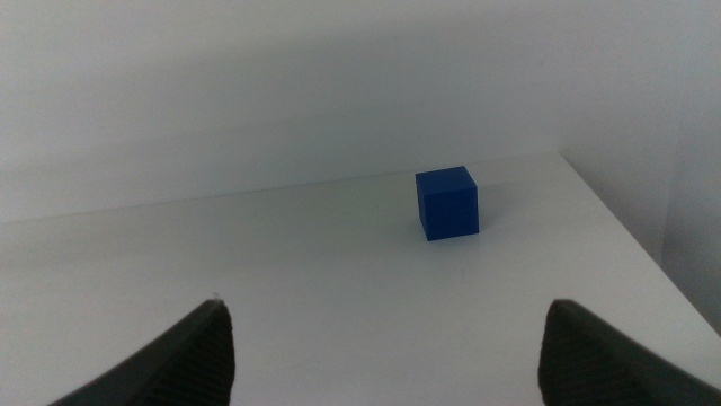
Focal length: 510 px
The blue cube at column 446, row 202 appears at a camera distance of 0.469 meters.
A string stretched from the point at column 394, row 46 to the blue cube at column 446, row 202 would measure 0.216 meters.
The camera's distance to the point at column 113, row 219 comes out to 0.639 meters.
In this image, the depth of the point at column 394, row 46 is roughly 0.585 meters.
